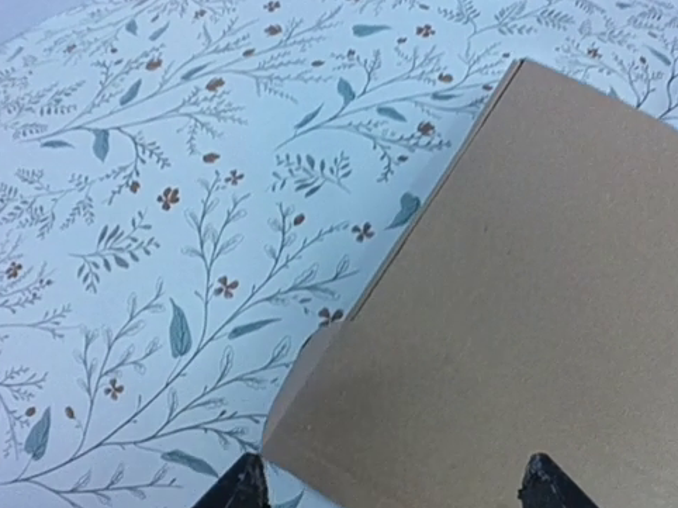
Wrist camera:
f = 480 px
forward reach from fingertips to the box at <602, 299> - 9.1 cm
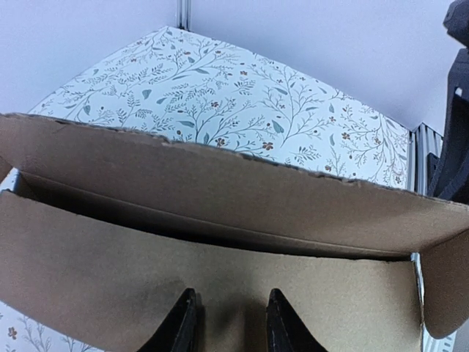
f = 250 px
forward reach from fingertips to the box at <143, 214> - 3.2 cm
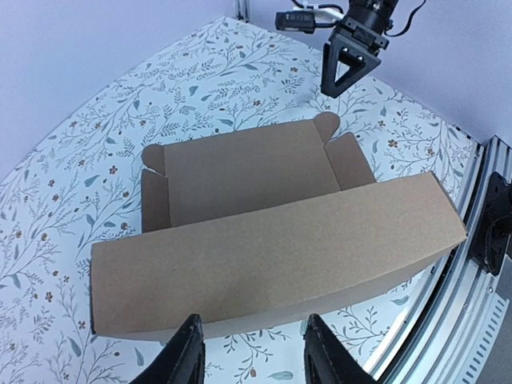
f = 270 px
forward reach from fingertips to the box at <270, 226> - 8.2 cm
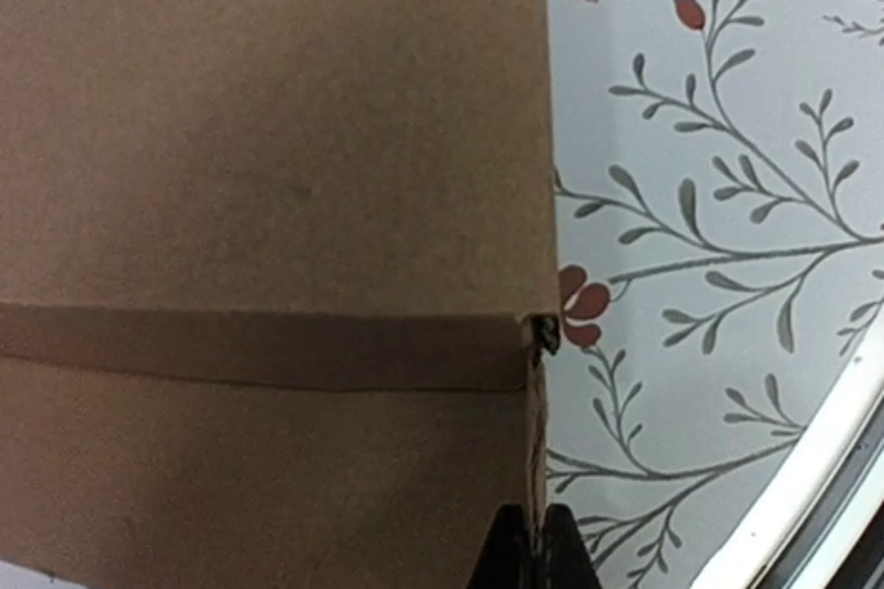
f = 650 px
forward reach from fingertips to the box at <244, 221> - 1.9 cm
